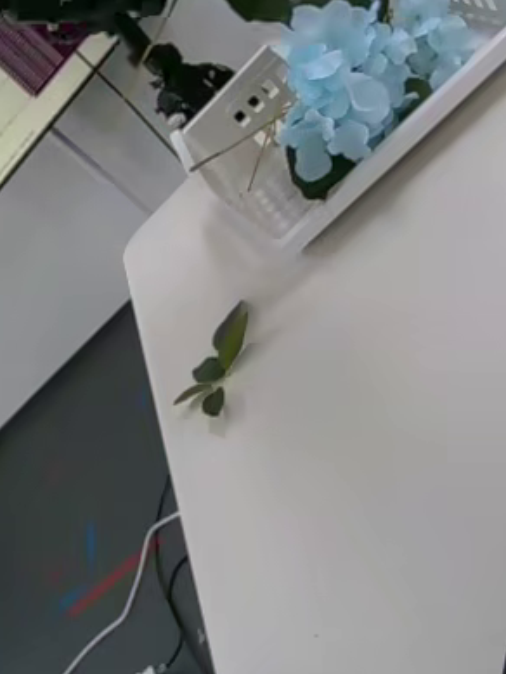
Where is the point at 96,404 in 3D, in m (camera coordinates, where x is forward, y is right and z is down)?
(2.492, -0.579, 0.249)

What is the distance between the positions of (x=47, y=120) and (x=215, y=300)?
1431 millimetres

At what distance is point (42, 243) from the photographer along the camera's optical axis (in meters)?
2.538

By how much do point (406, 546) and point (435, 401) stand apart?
10.6cm

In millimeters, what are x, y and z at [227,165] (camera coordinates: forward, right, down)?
(880, -33, -224)

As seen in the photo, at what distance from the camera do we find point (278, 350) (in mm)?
663

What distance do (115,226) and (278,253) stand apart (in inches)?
79.13

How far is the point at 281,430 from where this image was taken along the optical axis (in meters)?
0.595

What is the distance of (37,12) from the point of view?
1.962 feet

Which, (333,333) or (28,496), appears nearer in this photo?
(333,333)

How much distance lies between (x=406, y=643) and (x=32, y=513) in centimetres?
217.4

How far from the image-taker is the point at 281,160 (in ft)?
2.804

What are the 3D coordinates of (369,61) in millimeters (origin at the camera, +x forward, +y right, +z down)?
(645, 111, -263)

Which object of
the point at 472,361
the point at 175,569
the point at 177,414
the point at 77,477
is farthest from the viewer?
the point at 77,477

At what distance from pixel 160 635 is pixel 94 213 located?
153.3cm

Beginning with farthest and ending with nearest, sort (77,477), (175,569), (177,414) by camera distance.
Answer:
1. (77,477)
2. (175,569)
3. (177,414)

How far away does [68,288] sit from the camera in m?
2.674

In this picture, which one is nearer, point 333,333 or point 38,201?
point 333,333

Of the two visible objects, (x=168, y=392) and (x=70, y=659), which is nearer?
(x=168, y=392)

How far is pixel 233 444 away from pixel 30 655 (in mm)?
1645

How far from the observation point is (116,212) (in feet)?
8.421

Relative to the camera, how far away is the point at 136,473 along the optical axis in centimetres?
208.9

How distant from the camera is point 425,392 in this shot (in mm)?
514
